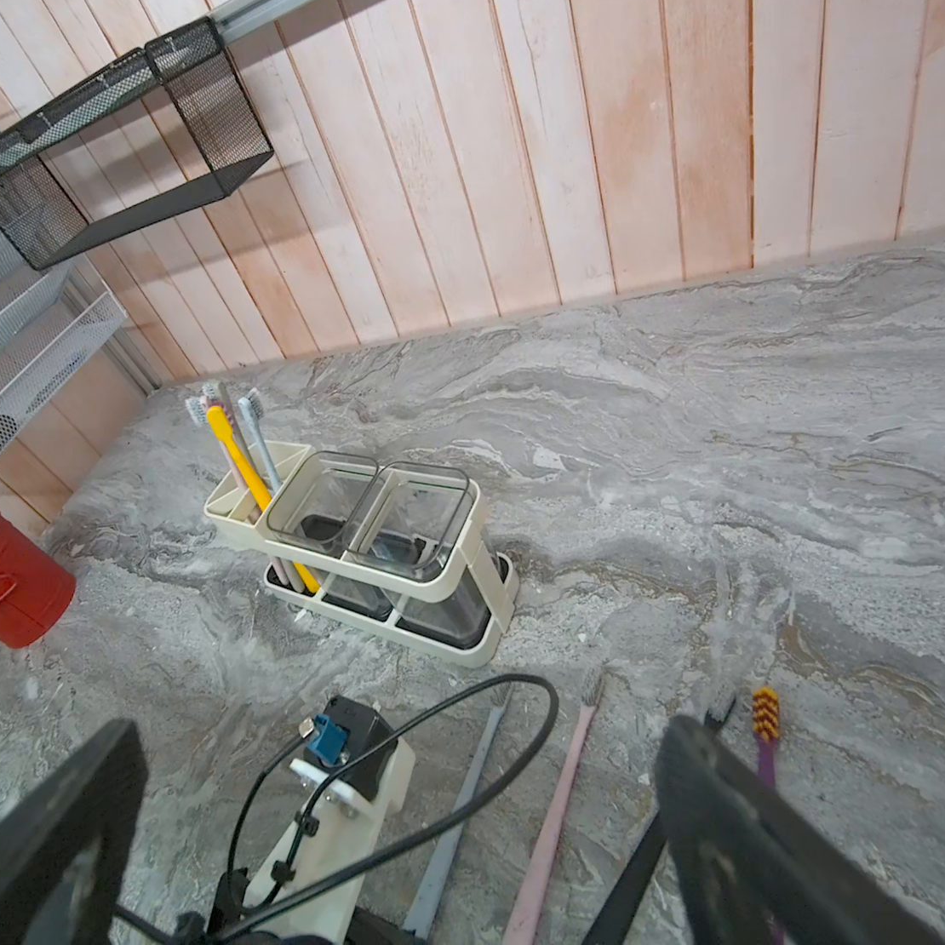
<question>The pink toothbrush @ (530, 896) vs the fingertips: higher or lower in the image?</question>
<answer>lower</answer>
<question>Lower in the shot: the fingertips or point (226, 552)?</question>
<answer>the fingertips</answer>
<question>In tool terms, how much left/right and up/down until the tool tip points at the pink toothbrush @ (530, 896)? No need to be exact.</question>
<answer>68 millimetres right / 262 millimetres down</answer>
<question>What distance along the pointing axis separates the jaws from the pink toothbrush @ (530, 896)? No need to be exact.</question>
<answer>108 millimetres</answer>
